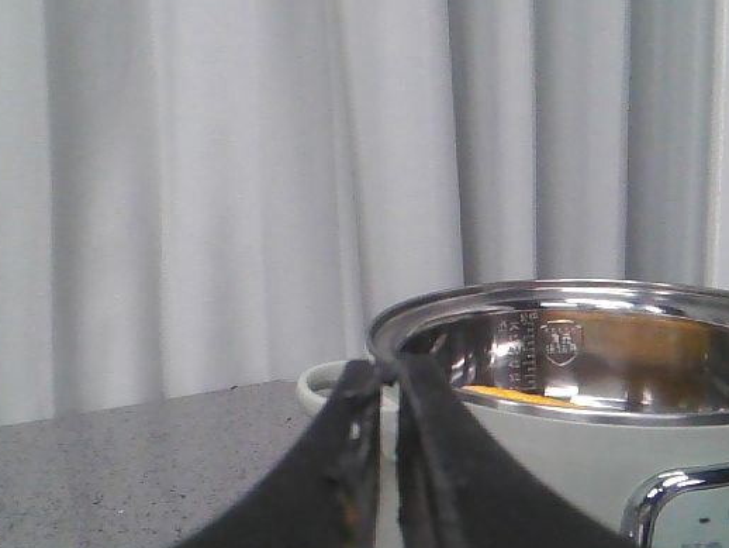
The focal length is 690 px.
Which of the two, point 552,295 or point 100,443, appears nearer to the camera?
point 552,295

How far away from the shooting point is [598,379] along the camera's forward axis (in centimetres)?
46.9

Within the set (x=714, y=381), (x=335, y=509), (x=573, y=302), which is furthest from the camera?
(x=573, y=302)

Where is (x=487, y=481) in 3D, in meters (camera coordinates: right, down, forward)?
(0.013, 0.022, 0.075)

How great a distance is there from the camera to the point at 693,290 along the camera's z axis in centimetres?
44.1

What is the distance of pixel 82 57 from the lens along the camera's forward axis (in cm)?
62.8

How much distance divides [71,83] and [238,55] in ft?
0.493

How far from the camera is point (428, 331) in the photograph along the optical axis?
1.442 feet

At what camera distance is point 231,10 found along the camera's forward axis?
0.650 m

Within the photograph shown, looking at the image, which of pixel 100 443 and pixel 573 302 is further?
pixel 100 443

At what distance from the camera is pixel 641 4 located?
831 millimetres

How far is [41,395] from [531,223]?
1.750ft

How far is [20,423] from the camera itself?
645mm

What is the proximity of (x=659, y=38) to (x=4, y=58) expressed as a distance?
0.725 meters

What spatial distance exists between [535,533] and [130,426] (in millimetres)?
618

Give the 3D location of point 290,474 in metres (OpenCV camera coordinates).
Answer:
(-0.008, 0.022, 0.077)

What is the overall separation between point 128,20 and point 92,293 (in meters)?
0.255

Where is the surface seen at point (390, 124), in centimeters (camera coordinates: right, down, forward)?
(2.8, -15.8, 72.9)

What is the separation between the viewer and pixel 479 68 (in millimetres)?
776

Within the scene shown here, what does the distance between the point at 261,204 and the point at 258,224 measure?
0.79 inches

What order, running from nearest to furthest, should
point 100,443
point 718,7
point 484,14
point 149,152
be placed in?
point 100,443
point 149,152
point 484,14
point 718,7

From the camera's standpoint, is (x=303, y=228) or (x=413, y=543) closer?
(x=413, y=543)

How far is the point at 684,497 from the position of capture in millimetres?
254
